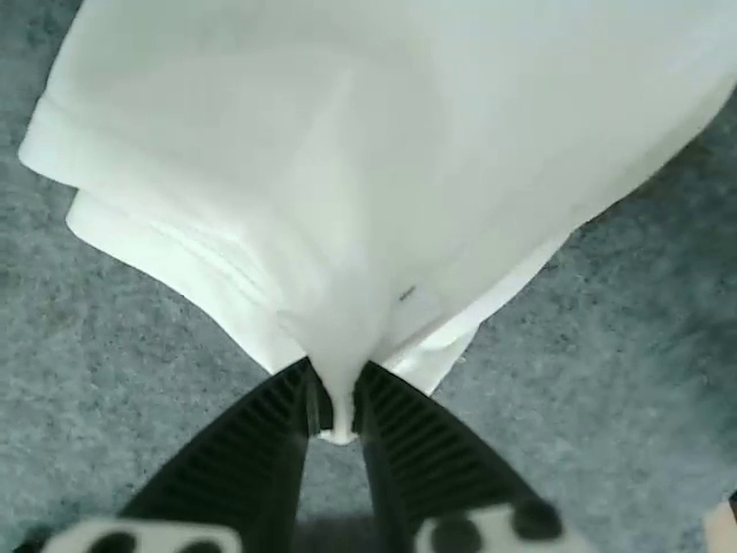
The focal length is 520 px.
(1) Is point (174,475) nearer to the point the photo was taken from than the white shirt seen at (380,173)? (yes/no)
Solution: yes
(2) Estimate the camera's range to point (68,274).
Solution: Point (68,274) appears at a camera distance of 17.5 centimeters.
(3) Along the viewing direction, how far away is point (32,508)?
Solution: The photo places point (32,508) at a depth of 21.5 centimeters.
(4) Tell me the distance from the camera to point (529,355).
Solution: The range from the camera to point (529,355) is 19.0 centimeters.
